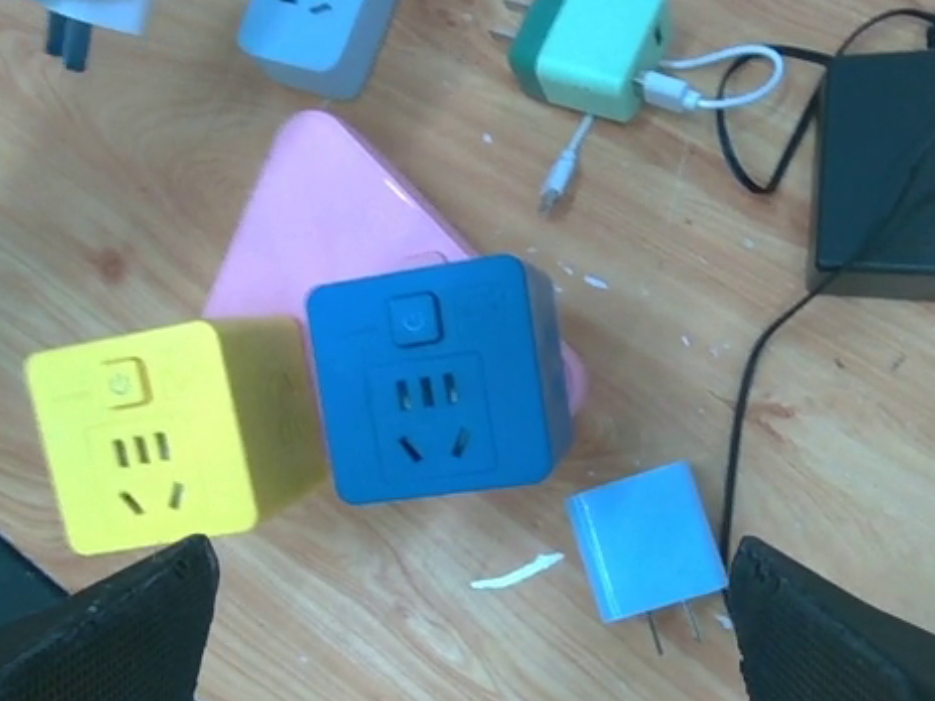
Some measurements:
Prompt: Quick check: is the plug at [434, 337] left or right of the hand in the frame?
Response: left

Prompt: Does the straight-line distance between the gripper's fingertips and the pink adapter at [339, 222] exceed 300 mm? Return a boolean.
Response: false

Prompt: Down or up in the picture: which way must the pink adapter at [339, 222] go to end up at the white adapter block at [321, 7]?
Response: up

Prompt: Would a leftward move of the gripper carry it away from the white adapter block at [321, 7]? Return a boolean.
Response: false

